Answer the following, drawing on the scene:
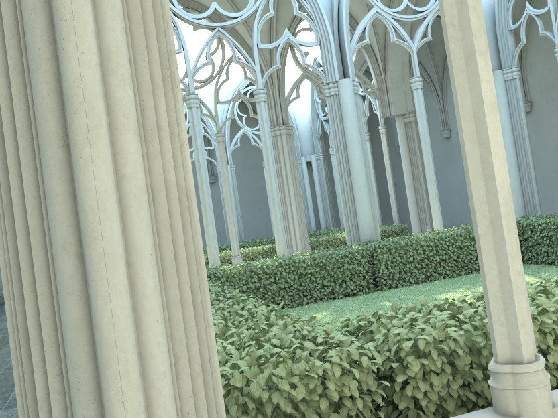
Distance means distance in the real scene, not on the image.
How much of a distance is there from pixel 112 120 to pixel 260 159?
27.0m

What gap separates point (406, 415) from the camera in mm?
2939

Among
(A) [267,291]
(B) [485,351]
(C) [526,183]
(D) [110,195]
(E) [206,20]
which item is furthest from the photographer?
(E) [206,20]

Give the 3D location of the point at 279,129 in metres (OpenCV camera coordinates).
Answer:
(0.01, -2.12, 15.84)

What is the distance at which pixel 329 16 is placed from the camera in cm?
1177

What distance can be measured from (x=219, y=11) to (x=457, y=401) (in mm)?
9448

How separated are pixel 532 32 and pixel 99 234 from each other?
60.3 ft

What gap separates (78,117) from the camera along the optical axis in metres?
1.91

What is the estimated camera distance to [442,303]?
3.62 metres

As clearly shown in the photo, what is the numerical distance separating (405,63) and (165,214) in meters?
15.7

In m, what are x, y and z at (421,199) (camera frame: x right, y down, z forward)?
(4.05, -0.28, 16.78)

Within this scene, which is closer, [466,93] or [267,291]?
[466,93]

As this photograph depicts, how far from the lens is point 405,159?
16.9 metres

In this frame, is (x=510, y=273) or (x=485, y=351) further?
(x=485, y=351)

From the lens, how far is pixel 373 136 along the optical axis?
95.2 ft

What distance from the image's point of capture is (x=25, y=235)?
2.05m

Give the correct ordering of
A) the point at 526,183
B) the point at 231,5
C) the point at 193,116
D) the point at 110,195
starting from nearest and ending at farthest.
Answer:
1. the point at 110,195
2. the point at 193,116
3. the point at 526,183
4. the point at 231,5

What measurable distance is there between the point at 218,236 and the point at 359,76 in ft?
44.2

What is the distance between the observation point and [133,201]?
203 cm

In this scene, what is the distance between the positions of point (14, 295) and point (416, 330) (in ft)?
6.36

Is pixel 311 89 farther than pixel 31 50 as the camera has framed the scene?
Yes

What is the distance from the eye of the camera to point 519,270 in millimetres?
2564

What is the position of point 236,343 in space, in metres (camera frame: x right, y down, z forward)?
(-0.24, 0.77, 3.42)
